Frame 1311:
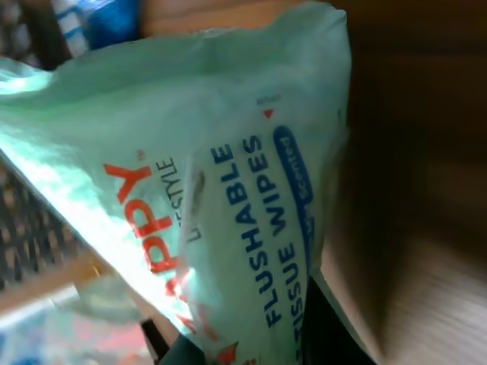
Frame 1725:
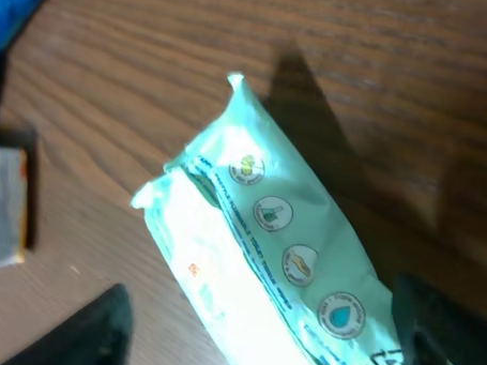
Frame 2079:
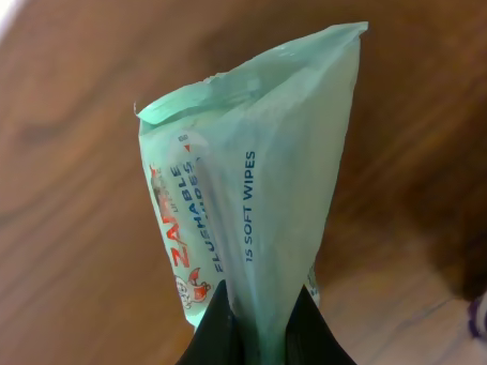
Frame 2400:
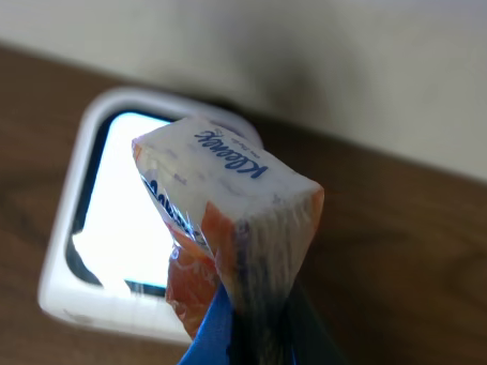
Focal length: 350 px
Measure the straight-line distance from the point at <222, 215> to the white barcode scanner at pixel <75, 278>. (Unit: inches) 4.2 inches
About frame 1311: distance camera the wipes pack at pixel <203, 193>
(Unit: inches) 2.8 inches
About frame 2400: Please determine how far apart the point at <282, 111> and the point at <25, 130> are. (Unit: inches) 7.3 inches
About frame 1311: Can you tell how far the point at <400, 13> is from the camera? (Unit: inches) 2.9 inches
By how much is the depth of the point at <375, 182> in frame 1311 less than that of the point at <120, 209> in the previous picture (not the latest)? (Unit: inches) 3.5 inches
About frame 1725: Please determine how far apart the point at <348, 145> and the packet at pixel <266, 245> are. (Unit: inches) 1.9 inches
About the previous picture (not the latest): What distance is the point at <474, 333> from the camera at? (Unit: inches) 4.7 inches
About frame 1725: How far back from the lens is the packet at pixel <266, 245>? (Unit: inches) 4.4 inches
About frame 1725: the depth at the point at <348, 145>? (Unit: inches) 4.9 inches
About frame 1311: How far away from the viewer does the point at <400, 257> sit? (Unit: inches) 3.8 inches
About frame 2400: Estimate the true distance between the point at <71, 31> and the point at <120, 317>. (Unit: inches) 7.7 inches
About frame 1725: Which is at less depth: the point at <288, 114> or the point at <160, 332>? the point at <288, 114>
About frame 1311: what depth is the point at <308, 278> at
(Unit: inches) 3.0 inches
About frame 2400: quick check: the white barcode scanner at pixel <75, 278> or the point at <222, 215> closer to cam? the point at <222, 215>
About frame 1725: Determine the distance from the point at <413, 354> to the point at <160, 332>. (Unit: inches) 5.2 inches
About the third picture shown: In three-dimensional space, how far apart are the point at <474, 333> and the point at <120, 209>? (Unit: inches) 6.5 inches
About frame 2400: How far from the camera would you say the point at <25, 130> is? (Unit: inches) 9.4 inches
